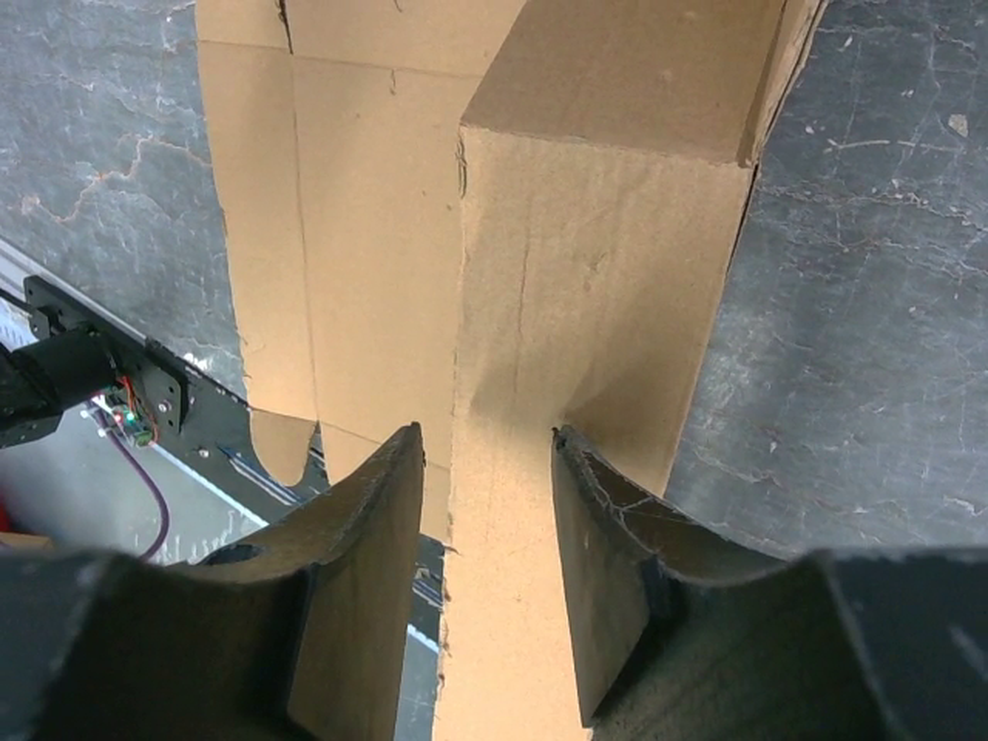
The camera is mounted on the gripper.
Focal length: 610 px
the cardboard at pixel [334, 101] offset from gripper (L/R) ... Left by 9 cm
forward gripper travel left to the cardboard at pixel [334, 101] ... 25 cm
